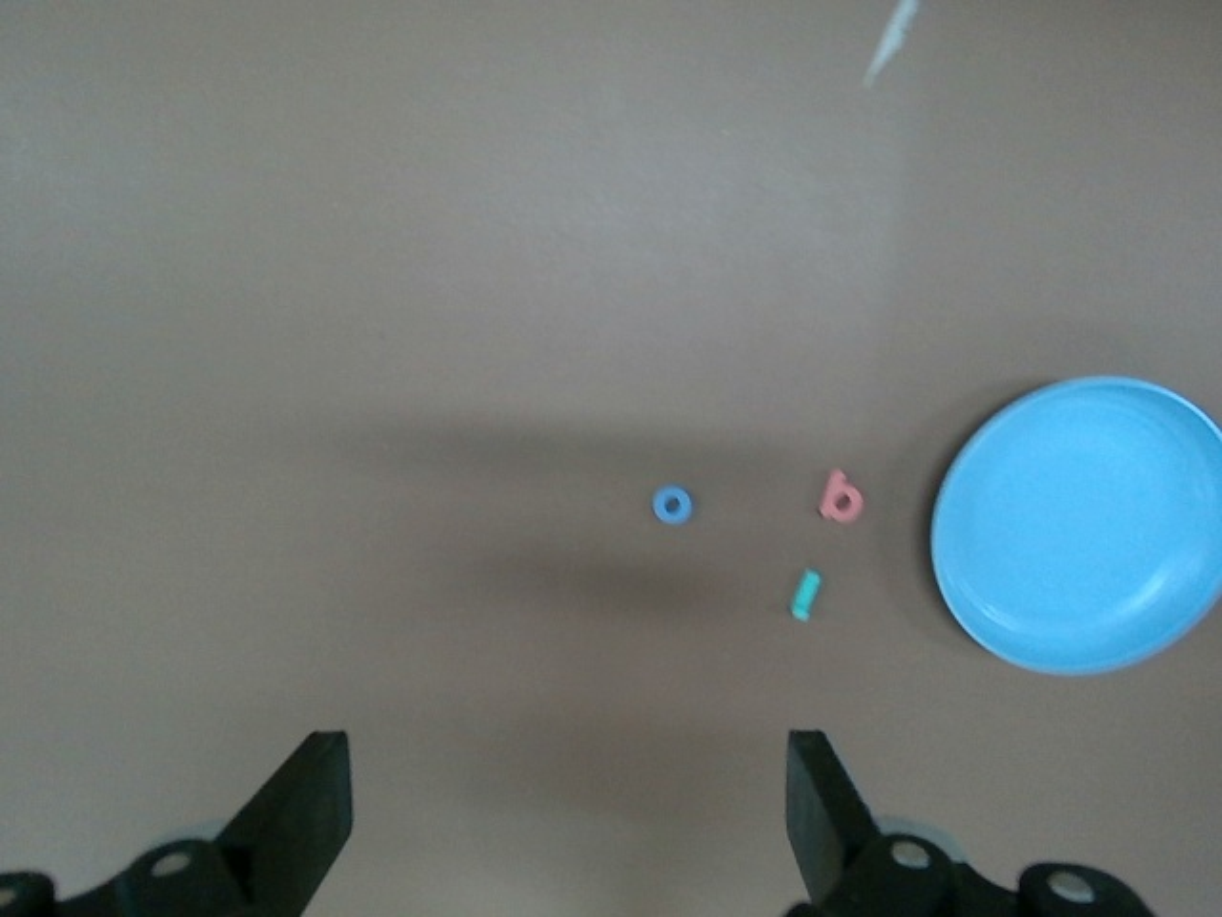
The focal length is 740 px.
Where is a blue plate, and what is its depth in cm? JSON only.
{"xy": [1079, 505], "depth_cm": 48.8}
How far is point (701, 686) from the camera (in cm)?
52.8
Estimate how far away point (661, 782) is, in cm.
54.4
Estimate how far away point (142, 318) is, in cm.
48.6
